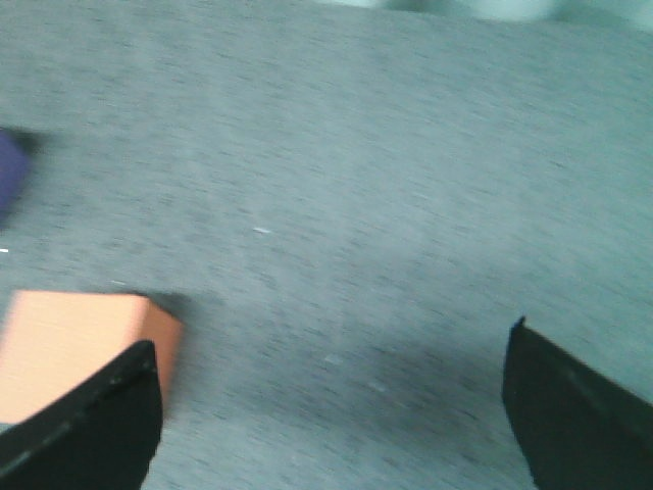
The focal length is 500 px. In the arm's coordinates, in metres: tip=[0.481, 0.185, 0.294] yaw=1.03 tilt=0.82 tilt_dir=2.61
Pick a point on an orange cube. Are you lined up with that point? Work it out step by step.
Orange cube: at (59, 336)
Going straight down, the gripper lands at: (342, 436)
Offset right in the image ≈ -0.129 m
Offset up in the image ≈ 0.040 m
Image right, in the arm's axes = (cos(yaw), sin(yaw)) = (cos(1.03), sin(1.03)) = (0.515, 0.857)
Image up, in the arm's axes = (-sin(yaw), cos(yaw)) = (-0.857, 0.515)
Move = offset right × image right + offset up × image up = -0.129 × (0.515, 0.857) + 0.040 × (-0.857, 0.515) = (-0.101, -0.090) m
Goal = tip + move = (0.481, 0.185) + (-0.101, -0.090) = (0.380, 0.095) m
Distance to move = √((-0.101)² + (-0.090)²) = 0.135 m
Lined up (within 0.02 m)? 0.135 ≥ 0.02, so no
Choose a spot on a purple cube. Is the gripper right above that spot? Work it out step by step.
Purple cube: at (16, 158)
Going straight down, the gripper lands at: (342, 436)
Offset right in the image ≈ -0.208 m
Offset up in the image ≈ 0.172 m
Image right, in the arm's axes = (cos(yaw), sin(yaw)) = (cos(1.03), sin(1.03)) = (0.515, 0.857)
Image up, in the arm's axes = (-sin(yaw), cos(yaw)) = (-0.857, 0.515)
Move = offset right × image right + offset up × image up = -0.208 × (0.515, 0.857) + 0.172 × (-0.857, 0.515) = (-0.255, -0.090) m
Goal = tip + move = (0.481, 0.185) + (-0.255, -0.090) = (0.226, 0.095) m
Distance to move = √((-0.255)² + (-0.090)²) = 0.270 m
Lined up (within 0.02 m)? 0.270 ≥ 0.02, so no
